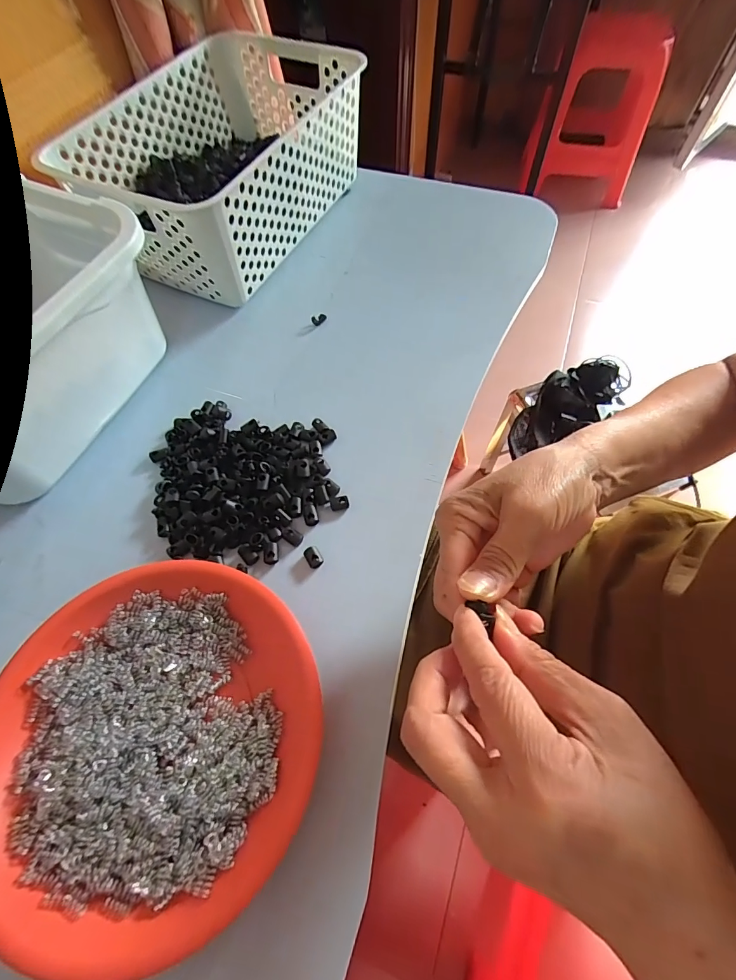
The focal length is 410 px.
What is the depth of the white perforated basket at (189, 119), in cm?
45.7
